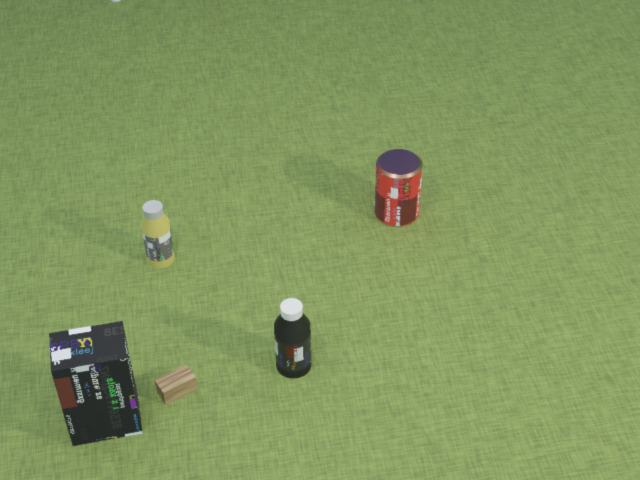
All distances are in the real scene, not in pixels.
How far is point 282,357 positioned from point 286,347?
0.026 meters

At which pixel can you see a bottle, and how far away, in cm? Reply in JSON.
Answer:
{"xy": [157, 235], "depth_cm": 159.3}

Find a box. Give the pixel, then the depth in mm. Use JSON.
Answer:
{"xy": [95, 383], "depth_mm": 1319}

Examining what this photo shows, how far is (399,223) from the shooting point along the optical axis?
5.562 feet

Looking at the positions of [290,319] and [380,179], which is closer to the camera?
[290,319]

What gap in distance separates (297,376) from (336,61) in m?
0.806

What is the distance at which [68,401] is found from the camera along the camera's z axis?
133.1 cm

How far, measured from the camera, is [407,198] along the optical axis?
166.2 centimetres

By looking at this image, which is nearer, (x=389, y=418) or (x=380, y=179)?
(x=389, y=418)

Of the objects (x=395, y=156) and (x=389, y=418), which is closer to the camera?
(x=389, y=418)

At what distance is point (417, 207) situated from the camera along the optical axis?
169.6 cm

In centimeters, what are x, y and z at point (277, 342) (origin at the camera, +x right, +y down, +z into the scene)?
(-5.9, 14.2, 143.8)

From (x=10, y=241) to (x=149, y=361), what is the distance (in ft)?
1.189

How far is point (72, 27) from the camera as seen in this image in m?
2.163

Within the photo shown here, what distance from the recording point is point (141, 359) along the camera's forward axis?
59.21 inches

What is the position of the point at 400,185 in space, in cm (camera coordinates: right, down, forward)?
(12.7, -8.6, 164.0)

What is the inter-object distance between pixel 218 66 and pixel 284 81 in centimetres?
14.2

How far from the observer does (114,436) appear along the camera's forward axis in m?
1.399

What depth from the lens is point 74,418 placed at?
135.6cm
